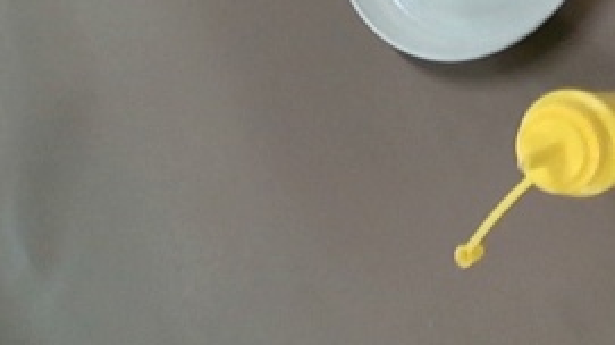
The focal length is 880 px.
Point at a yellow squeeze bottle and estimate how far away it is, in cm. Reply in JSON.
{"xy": [584, 141], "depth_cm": 35.9}
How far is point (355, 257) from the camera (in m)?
0.600
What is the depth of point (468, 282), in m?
0.550
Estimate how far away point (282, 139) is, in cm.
64.5
